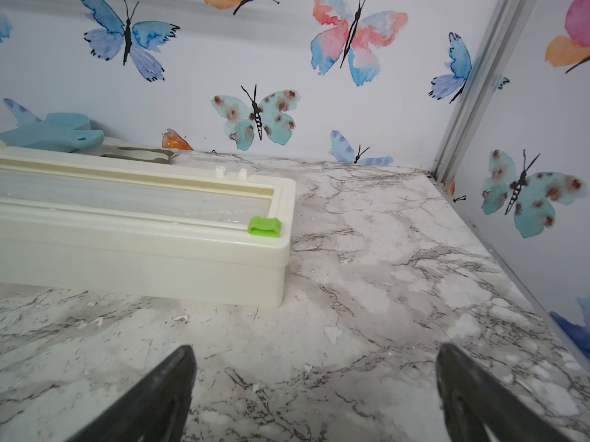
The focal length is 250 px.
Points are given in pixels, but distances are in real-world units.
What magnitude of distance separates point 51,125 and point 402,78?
1.954ft

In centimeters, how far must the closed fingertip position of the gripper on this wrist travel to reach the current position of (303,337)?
11.6

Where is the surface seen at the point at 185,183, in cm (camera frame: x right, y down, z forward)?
(-9.7, -3.2, 22.8)

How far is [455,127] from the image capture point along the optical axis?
0.45m

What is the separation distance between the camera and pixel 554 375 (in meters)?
0.19

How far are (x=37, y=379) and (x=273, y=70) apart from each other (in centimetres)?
42.9

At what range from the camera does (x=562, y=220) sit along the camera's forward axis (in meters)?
0.29

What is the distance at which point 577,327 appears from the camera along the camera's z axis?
25.9 centimetres

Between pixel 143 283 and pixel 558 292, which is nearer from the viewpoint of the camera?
pixel 143 283

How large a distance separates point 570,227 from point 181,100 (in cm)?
58.7

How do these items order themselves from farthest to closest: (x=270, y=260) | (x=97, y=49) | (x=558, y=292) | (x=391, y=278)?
1. (x=97, y=49)
2. (x=558, y=292)
3. (x=391, y=278)
4. (x=270, y=260)

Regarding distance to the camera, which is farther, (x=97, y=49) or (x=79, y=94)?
(x=79, y=94)

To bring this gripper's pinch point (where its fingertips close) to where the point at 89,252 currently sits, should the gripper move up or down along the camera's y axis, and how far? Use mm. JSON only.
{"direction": "up", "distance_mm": 29}

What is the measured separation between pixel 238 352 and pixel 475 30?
540mm

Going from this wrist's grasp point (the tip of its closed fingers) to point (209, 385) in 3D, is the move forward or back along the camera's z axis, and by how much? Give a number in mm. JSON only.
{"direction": "forward", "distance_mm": 80}

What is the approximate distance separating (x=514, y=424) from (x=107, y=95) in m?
0.58

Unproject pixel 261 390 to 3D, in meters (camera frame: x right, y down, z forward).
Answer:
(-0.023, 0.110, 0.174)

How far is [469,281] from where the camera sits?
26.1 centimetres

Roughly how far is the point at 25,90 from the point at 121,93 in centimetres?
15.0

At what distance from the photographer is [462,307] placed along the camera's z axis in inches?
9.22

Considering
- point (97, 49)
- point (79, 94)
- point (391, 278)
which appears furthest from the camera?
point (79, 94)

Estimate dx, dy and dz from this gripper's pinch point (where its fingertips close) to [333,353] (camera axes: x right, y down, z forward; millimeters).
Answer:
(25, 48, 101)

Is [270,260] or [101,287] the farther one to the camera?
[101,287]

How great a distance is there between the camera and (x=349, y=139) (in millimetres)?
476

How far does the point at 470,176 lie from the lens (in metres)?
0.43

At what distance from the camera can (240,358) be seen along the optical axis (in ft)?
0.62

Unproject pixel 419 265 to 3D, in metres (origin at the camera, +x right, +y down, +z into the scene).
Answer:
(0.143, 0.047, 0.274)
